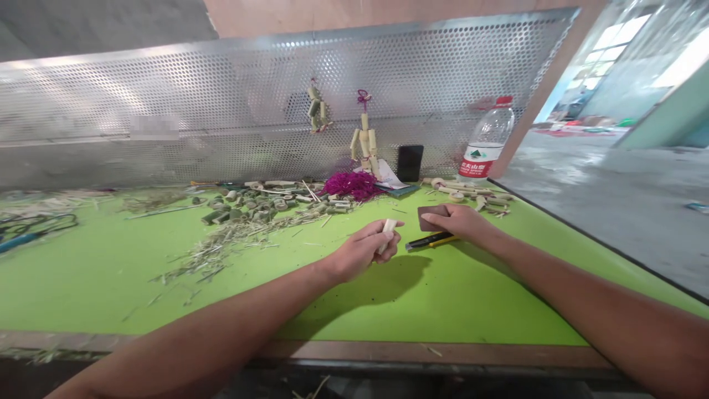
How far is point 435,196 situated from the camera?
553mm

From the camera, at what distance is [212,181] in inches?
30.07

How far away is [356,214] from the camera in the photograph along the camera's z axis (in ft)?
1.594

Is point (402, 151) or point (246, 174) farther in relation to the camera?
point (246, 174)

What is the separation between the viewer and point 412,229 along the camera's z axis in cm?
41.8

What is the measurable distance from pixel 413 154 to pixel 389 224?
1.449 feet

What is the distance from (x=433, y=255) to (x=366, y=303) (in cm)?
16.7

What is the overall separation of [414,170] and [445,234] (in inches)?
14.45

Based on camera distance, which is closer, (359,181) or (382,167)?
(359,181)

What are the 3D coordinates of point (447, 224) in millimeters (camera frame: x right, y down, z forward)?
(174, 60, 318)

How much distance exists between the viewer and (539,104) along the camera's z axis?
154.3 centimetres

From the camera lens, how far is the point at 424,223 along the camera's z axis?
0.365 meters

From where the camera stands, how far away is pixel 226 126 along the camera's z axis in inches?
45.45

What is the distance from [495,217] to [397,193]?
0.851 ft

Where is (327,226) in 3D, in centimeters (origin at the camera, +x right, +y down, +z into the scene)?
(-6.4, 8.9, 44.6)

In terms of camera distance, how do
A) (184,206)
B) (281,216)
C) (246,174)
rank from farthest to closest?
(246,174)
(184,206)
(281,216)

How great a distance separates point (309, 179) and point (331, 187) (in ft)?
0.616

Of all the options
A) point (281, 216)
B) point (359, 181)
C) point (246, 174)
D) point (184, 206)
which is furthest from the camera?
point (246, 174)

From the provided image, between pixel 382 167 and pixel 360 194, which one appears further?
pixel 382 167

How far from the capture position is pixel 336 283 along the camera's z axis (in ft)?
0.795

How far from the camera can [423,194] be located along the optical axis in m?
0.567

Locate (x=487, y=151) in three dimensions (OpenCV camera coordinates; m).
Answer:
(0.393, -0.188, 0.508)

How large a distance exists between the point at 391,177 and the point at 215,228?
59.5cm
